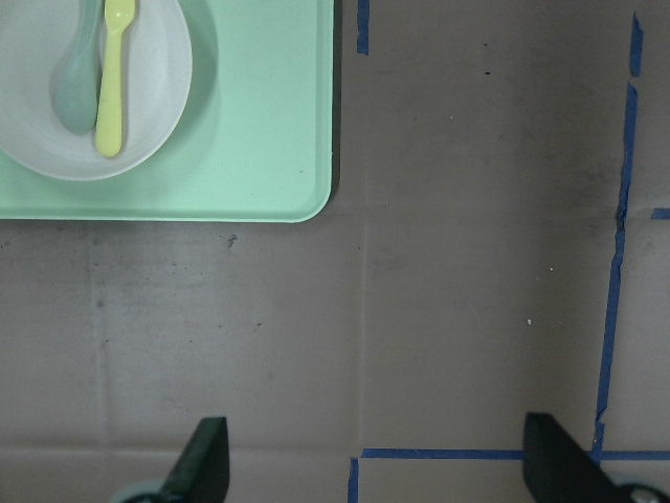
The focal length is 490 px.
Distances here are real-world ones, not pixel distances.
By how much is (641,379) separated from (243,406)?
37.7cm

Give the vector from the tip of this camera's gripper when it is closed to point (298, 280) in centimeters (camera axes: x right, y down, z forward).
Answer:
(-4.7, -3.3, 28.4)

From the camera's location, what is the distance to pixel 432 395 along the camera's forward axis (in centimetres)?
46.1

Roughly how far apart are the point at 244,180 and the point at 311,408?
22.2 centimetres

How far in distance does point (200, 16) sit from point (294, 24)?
0.262 ft

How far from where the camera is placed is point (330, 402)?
46.2cm

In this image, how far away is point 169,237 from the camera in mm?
438

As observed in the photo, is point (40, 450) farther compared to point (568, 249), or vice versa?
point (40, 450)

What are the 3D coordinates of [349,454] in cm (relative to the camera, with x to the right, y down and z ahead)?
(1.2, 19.5, 47.0)

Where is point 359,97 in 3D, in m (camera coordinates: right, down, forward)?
(0.020, -0.134, 0.420)

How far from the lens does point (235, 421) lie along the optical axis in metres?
0.47

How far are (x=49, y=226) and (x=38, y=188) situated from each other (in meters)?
0.04

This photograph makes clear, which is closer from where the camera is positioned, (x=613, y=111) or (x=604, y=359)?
(x=613, y=111)

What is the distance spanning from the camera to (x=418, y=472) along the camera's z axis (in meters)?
0.47

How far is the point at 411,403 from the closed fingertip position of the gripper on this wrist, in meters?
0.32

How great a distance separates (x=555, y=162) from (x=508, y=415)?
239mm

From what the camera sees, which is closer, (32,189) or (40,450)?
(32,189)

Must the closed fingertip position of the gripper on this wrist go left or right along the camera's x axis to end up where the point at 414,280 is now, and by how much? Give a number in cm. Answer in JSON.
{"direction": "right", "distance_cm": 5.9}

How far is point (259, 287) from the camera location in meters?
0.45

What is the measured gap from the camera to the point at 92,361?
455 mm

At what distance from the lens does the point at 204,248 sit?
440 millimetres

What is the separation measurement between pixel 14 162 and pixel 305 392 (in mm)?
332

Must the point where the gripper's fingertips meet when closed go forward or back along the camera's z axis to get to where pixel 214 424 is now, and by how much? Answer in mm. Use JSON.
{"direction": "back", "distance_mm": 21}

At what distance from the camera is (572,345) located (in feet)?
1.49

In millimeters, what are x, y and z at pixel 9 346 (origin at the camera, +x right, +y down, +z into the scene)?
(-306, 87, 453)
